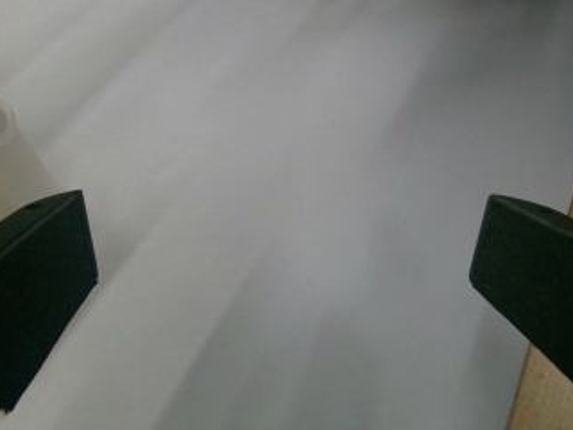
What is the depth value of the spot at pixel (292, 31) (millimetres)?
Around 234 millimetres
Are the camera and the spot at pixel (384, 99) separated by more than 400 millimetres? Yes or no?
No
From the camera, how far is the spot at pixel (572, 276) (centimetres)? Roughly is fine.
Around 7 centimetres
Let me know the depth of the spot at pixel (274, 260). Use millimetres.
Around 150 millimetres
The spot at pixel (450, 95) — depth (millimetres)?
Around 193 millimetres
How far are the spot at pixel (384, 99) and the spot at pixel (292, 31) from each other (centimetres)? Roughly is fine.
Around 8 centimetres
